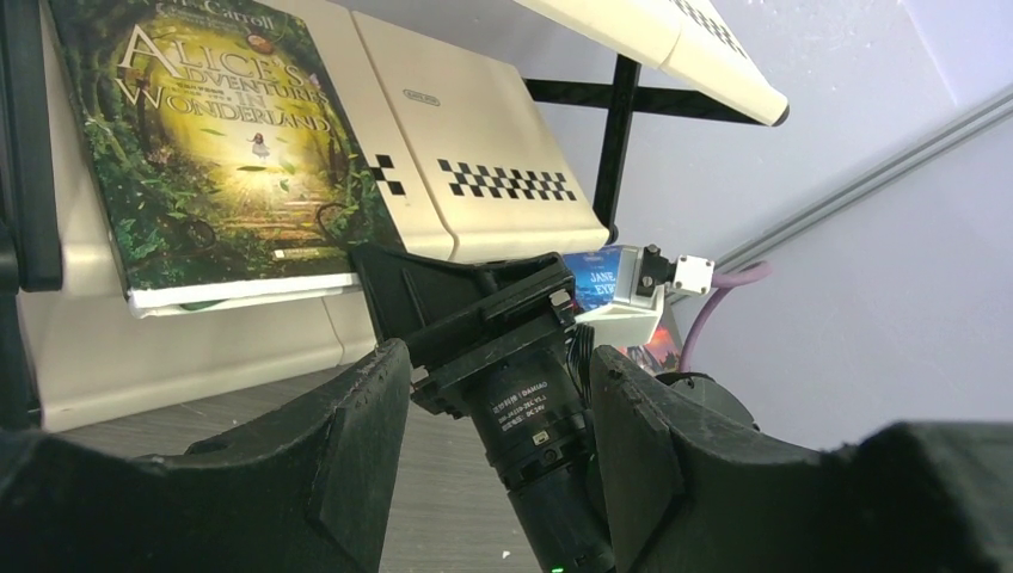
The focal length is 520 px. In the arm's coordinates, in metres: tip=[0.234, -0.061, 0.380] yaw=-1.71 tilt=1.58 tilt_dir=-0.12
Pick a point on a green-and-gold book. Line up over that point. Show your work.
Green-and-gold book: pixel (240, 197)
Where the gripper would land: (323, 475)
Error right in the picture ~ -0.077 m
Error up in the picture ~ 0.126 m
Picture right, in the arm's axes = (cos(yaw), sin(yaw)) = (cos(-1.71), sin(-1.71)) = (-0.139, -0.990)
Picture up, in the arm's axes = (-sin(yaw), cos(yaw)) = (0.990, -0.139)
Move = error right * picture right + error up * picture up = -0.077 * (-0.139, -0.990) + 0.126 * (0.990, -0.139) = (0.135, 0.059) m
New position = tip + move = (0.234, -0.061) + (0.135, 0.059) = (0.369, -0.002) m
Length of the move = sqrt(0.135**2 + 0.059**2) = 0.147 m
Lined up before moving (within 0.02 m)? 0.147 >= 0.02, so no
